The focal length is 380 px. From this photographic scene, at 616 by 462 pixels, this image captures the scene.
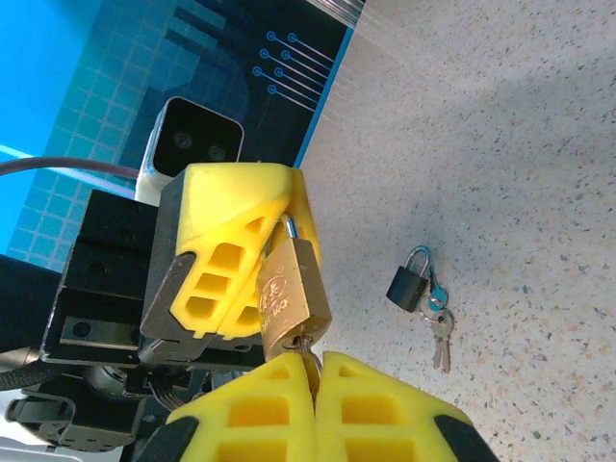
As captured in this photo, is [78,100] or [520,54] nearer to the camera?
[520,54]

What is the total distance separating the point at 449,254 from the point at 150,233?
0.681 ft

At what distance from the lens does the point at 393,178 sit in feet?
1.267

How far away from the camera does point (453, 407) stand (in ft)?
0.215

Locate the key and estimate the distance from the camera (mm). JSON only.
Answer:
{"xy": [308, 351], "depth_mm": 90}

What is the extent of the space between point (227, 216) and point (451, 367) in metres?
0.195

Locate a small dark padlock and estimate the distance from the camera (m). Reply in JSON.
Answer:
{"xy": [407, 283], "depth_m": 0.290}

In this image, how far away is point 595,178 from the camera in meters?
0.199

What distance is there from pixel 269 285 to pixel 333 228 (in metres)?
0.374

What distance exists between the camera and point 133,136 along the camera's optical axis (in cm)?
66.9

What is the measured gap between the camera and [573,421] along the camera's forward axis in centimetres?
17.0

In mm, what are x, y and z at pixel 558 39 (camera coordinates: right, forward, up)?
(171, 255, 133)

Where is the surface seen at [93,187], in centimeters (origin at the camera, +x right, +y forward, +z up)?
(-37.9, 65.8, 8.4)

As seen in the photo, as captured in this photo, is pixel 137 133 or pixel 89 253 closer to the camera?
pixel 89 253

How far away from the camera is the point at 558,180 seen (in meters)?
0.218

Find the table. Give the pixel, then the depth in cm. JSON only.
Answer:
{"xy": [510, 173], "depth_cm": 25.2}

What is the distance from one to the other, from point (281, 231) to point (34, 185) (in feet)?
2.270

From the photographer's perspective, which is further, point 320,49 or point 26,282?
point 320,49

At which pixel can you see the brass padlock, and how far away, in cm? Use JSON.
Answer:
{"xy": [291, 294], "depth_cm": 9.3}

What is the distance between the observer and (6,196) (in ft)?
2.020

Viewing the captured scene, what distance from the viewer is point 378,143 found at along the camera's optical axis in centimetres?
44.3
